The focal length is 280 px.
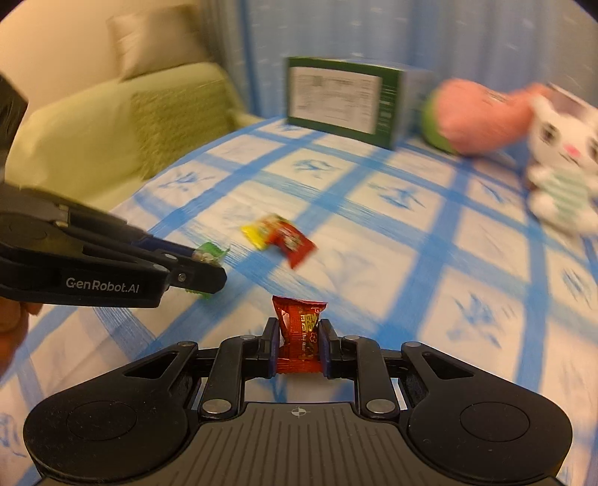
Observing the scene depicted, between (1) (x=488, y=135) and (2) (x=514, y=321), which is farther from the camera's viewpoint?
(1) (x=488, y=135)

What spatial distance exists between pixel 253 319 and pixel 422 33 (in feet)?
2.58

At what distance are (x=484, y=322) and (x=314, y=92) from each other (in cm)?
40.0

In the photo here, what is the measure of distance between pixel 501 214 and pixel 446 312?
186 millimetres

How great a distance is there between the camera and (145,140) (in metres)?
0.91

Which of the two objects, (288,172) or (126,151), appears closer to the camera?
(288,172)

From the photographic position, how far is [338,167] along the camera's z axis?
1.106 feet

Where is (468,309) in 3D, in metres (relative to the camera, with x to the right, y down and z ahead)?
(0.133, 0.039, 0.187)

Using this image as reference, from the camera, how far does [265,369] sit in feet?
0.29

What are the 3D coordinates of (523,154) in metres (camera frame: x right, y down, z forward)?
(0.461, -0.214, 0.403)

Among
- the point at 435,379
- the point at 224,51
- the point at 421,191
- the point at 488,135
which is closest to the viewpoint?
the point at 435,379

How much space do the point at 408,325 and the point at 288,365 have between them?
0.326 ft

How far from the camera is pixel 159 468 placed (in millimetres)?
35

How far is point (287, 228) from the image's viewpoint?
227 mm

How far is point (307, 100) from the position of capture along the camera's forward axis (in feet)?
1.35

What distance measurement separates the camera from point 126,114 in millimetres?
850

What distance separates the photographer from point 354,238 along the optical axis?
24.5cm

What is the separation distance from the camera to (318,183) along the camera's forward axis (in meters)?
0.31

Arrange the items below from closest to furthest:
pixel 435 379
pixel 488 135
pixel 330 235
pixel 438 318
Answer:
pixel 435 379 → pixel 438 318 → pixel 330 235 → pixel 488 135

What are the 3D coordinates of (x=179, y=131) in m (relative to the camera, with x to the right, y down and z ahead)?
(-0.448, -0.485, 0.925)

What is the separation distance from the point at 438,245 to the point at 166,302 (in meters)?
0.24

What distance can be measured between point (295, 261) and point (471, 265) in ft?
0.52

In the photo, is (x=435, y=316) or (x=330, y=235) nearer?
(x=435, y=316)
